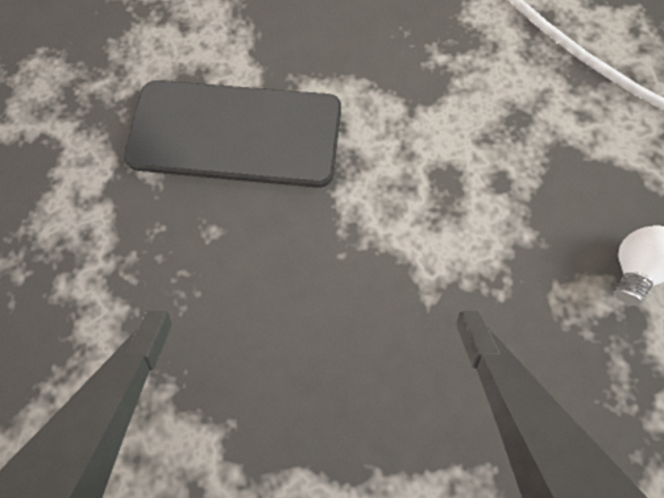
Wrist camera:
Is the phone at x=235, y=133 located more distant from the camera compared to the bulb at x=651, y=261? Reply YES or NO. YES.
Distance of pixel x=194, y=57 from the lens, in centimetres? 28.1 centimetres.
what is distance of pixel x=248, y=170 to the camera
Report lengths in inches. 9.7 inches.
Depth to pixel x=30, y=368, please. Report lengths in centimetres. 22.2 centimetres.
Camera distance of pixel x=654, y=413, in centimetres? 20.8 centimetres.
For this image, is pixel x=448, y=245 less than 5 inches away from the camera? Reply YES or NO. NO.
